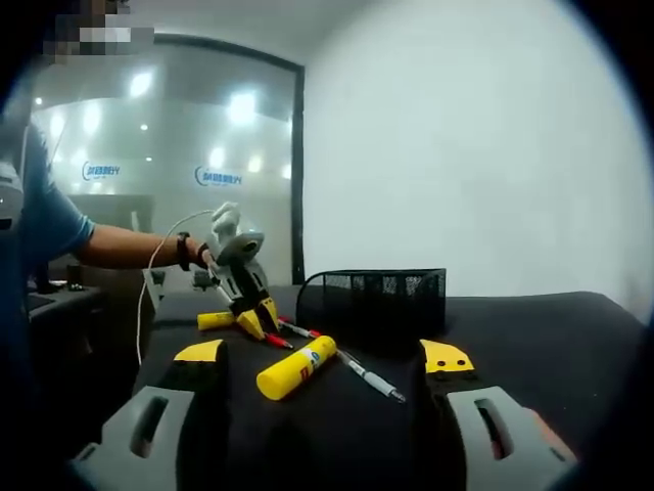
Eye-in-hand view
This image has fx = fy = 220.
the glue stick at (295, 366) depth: 17.5 cm
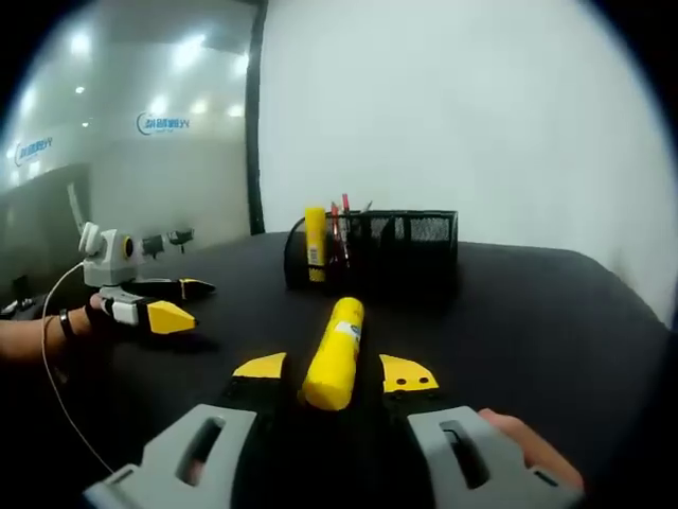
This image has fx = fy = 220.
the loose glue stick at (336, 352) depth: 13.2 cm
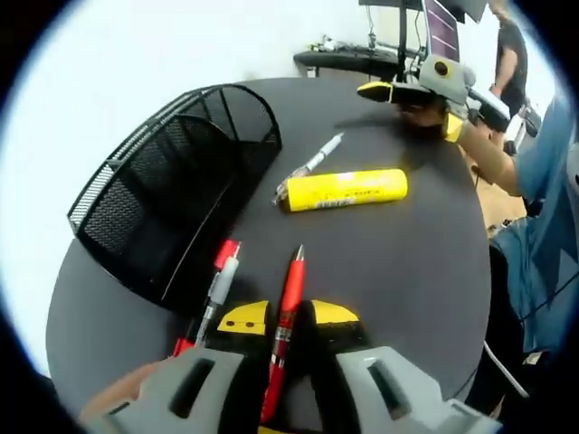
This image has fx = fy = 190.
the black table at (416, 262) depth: 13.5 cm
